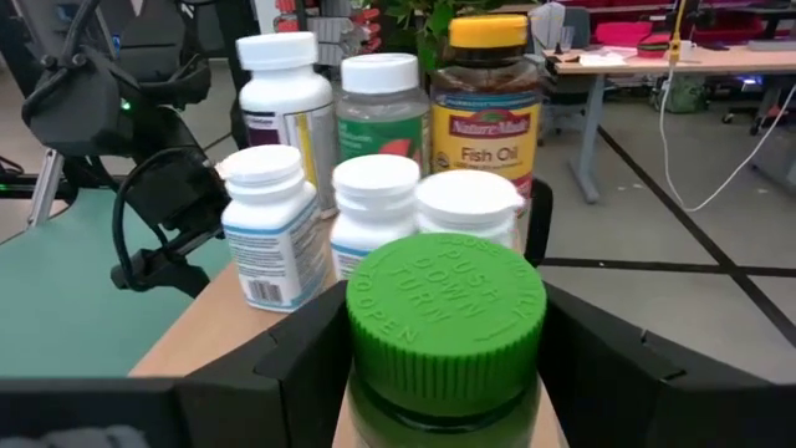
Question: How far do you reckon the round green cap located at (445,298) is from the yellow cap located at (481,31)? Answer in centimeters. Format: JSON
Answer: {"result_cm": 21.0}

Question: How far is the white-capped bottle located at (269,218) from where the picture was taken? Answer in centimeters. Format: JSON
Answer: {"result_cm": 20.0}

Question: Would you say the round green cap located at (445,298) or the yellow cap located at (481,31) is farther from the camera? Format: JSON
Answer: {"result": "yellow cap"}

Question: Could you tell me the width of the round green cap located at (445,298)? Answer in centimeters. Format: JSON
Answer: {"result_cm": 3.7}

